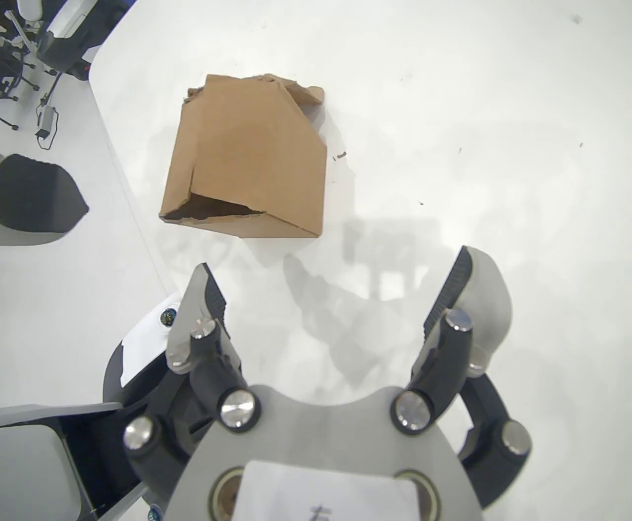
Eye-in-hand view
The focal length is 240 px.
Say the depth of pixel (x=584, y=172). 0.151 metres
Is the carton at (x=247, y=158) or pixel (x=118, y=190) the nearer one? The carton at (x=247, y=158)
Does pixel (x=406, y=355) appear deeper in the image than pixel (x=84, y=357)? No
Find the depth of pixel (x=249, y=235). 0.200 metres
